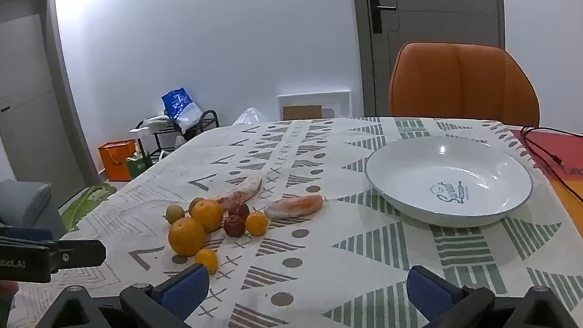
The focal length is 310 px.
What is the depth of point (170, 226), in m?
0.368
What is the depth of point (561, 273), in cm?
21.0
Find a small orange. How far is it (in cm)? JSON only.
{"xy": [206, 211], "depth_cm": 33.9}
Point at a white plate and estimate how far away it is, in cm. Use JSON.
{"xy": [439, 179], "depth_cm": 37.7}
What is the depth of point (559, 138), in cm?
47.8
